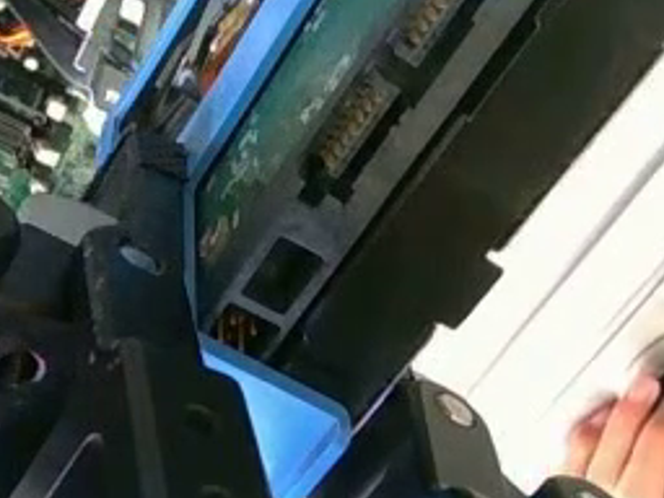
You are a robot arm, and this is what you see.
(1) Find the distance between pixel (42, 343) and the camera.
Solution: 116 mm
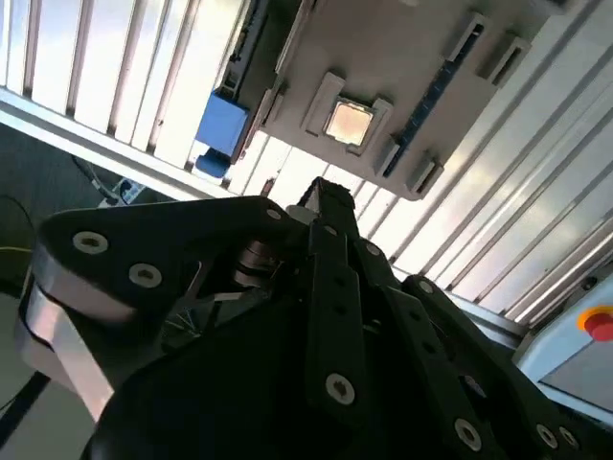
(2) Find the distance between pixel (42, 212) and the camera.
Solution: 1418 mm
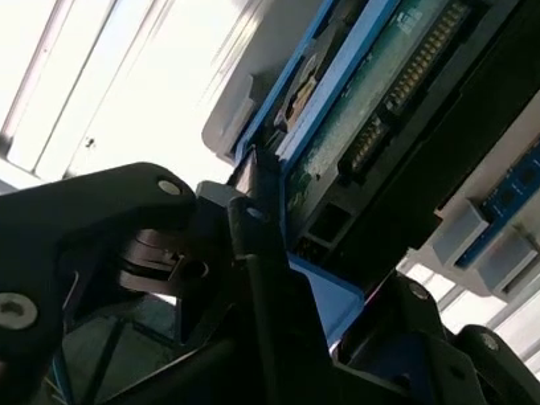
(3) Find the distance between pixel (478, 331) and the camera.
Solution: 126 mm
